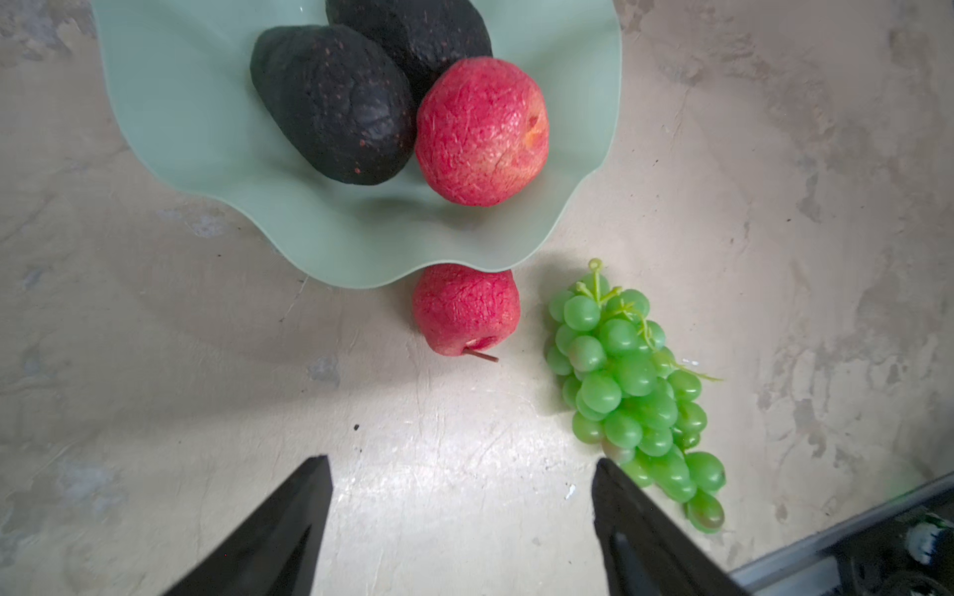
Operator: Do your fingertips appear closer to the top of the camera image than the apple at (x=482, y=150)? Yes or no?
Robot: No.
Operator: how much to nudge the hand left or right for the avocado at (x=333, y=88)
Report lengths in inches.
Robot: Left 1.9 in.
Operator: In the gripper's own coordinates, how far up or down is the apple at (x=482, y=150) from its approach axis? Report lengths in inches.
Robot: Up 2.9 in.
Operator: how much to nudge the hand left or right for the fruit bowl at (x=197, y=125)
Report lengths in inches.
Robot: Left 4.0 in.
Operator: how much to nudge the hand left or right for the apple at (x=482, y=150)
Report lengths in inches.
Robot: Right 0.4 in.
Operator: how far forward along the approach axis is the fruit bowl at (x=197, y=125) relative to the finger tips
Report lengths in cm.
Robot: 8.5 cm.
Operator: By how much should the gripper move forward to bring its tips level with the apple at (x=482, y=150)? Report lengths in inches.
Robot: 3.2 in.
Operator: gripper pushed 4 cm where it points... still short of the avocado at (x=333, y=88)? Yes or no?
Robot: Yes.
